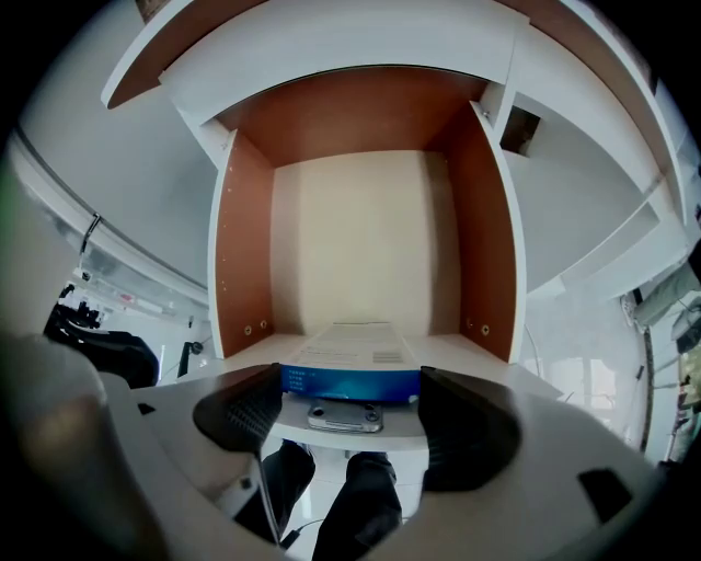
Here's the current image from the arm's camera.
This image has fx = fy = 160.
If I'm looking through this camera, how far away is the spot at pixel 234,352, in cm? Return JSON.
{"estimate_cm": 14.6}
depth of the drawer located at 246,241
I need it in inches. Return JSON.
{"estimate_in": 6.9}
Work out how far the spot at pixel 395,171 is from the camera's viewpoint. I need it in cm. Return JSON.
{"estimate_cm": 21.4}
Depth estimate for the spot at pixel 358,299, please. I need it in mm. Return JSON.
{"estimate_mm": 219}
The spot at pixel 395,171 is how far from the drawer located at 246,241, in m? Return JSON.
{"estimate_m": 0.228}
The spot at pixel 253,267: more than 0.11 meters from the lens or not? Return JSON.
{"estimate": true}
